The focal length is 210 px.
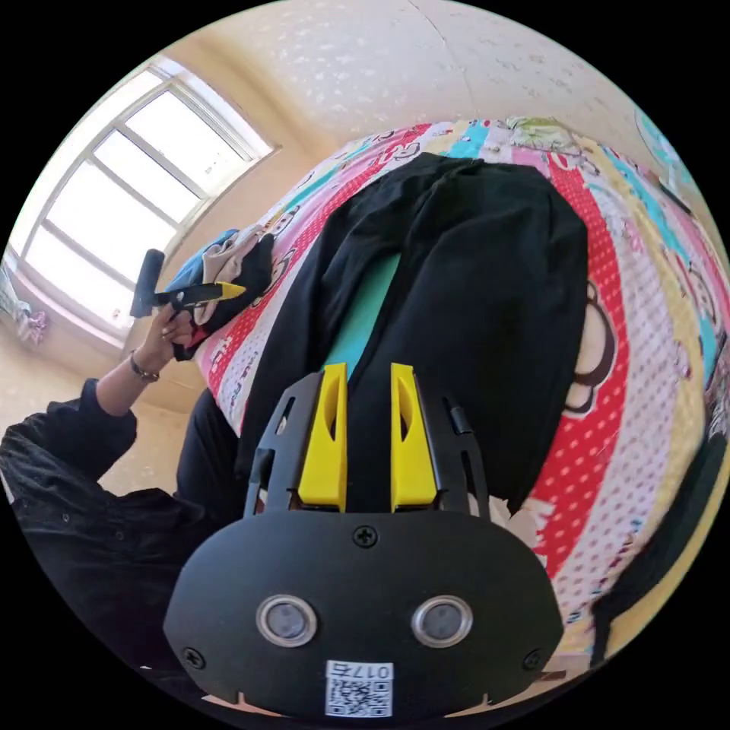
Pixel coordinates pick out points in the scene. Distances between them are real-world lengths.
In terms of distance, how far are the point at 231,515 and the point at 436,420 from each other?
473mm

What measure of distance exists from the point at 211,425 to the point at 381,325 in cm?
43.3

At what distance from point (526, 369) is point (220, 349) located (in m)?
0.563

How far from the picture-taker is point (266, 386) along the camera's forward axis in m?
0.287

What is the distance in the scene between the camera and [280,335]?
0.311 m

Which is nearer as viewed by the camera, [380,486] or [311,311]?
[380,486]

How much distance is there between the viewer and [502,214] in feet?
0.745

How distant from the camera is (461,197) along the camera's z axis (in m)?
0.266

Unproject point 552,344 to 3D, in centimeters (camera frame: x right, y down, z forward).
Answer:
(18.5, -2.8, 16.3)

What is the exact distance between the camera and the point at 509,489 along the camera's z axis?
13.9cm

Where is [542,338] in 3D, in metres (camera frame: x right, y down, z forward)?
(0.177, -0.035, 0.170)

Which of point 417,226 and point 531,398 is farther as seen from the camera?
point 417,226

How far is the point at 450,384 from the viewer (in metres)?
0.191

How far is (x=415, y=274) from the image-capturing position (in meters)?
0.261

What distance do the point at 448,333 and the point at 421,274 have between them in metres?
0.093

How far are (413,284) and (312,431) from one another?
238 mm

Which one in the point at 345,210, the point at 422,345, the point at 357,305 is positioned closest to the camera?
the point at 422,345

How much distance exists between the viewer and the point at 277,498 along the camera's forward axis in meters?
0.057

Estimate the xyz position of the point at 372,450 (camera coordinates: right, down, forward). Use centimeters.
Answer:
(0.6, 7.4, 19.6)

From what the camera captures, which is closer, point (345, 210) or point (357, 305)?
point (357, 305)

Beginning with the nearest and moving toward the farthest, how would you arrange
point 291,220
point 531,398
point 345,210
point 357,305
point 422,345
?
1. point 531,398
2. point 422,345
3. point 357,305
4. point 345,210
5. point 291,220

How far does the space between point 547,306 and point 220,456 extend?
60.2cm

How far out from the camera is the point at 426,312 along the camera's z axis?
0.225m
